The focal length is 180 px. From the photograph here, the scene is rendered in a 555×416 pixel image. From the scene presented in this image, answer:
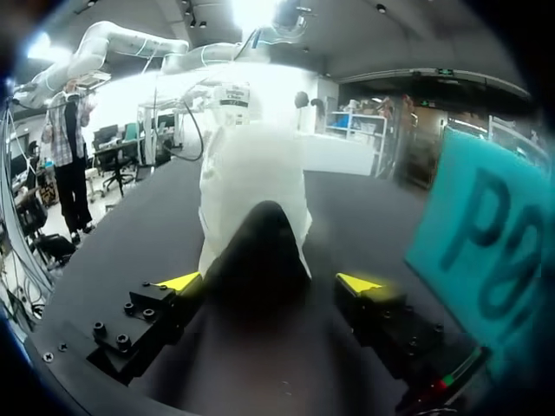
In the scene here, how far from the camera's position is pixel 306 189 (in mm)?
357

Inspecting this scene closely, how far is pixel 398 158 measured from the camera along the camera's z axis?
9.039 feet

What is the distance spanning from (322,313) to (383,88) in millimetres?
5128

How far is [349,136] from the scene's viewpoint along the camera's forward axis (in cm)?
370.2

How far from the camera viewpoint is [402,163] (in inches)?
112.19

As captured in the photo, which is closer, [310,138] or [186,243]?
[186,243]

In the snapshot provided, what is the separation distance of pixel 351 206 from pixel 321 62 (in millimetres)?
5502

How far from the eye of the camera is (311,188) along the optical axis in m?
0.36

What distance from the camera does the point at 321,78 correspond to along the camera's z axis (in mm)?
4037

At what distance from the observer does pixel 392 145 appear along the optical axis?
2.73 meters

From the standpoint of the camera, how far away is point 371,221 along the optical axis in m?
0.25

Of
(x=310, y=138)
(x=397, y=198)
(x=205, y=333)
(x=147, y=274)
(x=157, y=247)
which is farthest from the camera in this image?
(x=310, y=138)

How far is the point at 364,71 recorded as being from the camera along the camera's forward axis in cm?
301.5

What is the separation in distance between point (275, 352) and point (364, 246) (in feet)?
0.52

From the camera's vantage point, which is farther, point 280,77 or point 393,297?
point 280,77

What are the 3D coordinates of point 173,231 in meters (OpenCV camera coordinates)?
(-0.116, 0.025, 0.193)

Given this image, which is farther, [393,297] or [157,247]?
[157,247]

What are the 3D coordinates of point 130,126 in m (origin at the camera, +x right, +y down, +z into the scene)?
(-1.769, -1.058, 1.605)

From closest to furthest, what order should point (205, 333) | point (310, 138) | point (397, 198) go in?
point (205, 333), point (397, 198), point (310, 138)

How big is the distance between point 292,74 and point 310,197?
16.527 ft

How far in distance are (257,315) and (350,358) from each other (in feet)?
0.24

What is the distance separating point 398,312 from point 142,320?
10.3 cm

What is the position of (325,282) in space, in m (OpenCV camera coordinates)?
(0.047, 0.063, 0.145)
